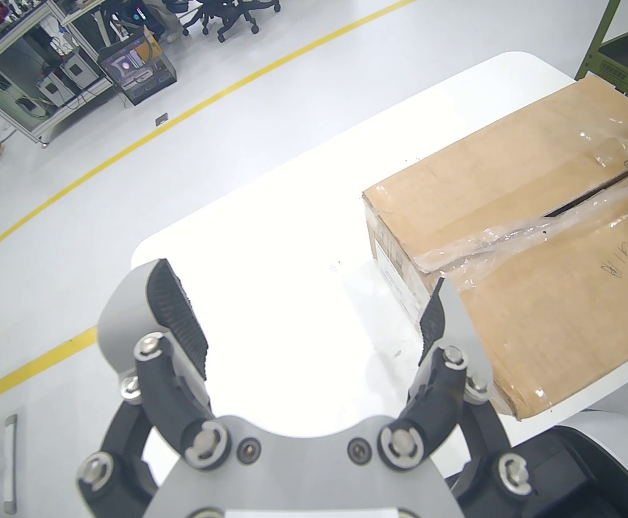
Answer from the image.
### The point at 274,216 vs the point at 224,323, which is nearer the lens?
the point at 224,323

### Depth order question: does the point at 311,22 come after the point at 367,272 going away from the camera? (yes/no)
yes

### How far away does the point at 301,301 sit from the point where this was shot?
approx. 43.0 centimeters

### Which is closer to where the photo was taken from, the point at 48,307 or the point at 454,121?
the point at 454,121

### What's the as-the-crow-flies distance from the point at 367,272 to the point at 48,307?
approx. 204.5 centimeters

